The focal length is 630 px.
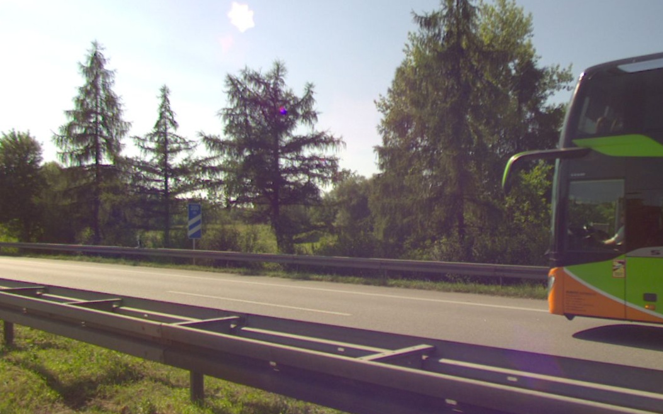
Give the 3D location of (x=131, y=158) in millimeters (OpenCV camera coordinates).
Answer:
(-10550, -2471, 33804)

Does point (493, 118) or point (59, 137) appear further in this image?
point (59, 137)

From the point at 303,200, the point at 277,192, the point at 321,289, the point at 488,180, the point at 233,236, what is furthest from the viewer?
the point at 233,236

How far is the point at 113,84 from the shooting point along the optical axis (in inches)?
1592

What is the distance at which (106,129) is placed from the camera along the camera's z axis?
4054cm

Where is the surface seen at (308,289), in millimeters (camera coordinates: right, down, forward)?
(-620, 2187, 17189)

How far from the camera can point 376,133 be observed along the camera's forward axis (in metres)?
45.1

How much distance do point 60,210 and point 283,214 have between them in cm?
1942

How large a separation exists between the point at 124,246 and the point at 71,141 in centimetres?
844

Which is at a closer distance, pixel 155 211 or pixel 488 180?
pixel 488 180

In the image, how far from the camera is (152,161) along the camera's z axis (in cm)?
3465

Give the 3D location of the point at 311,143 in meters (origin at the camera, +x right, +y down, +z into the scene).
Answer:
(-0.81, -2.59, 26.27)

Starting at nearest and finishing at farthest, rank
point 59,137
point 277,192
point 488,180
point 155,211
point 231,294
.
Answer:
point 231,294 < point 488,180 < point 277,192 < point 155,211 < point 59,137

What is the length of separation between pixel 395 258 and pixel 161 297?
10.9 m

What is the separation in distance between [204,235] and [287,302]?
602 inches

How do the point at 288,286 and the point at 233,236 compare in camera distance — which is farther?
the point at 233,236

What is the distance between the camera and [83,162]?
39.0 meters

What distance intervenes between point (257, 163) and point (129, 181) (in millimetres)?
12121

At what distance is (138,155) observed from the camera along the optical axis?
110 feet

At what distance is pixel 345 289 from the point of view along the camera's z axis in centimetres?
1762

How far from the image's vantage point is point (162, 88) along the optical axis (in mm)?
35028

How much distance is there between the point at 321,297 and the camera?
14588mm

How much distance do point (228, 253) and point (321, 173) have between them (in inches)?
211
